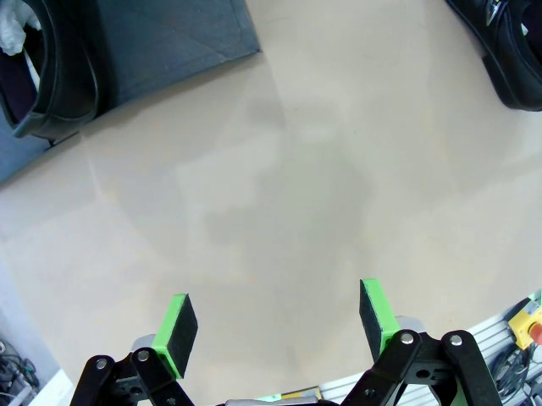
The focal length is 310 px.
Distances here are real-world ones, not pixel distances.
line length pixel x=273, y=272 to pixel x=304, y=278 - 3.5 cm.
range delta the table near x=296, y=169 minus the stand near x=170, y=35 - 9.0 cm.
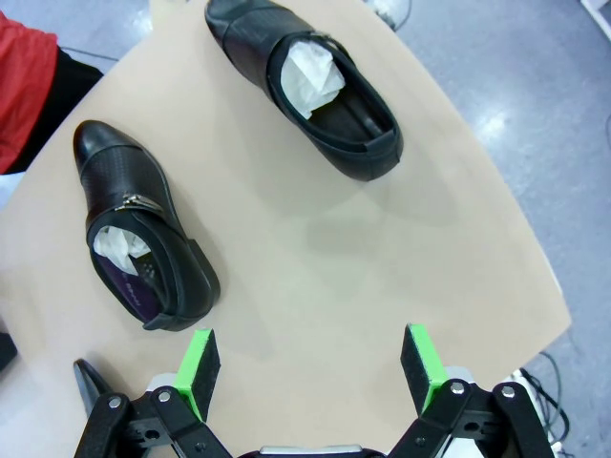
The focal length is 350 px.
line length the tan table near x=315, y=248 to pixel x=512, y=157 - 114.7 cm.
range delta pixel x=137, y=20 minus pixel x=410, y=283 - 92.8 cm.
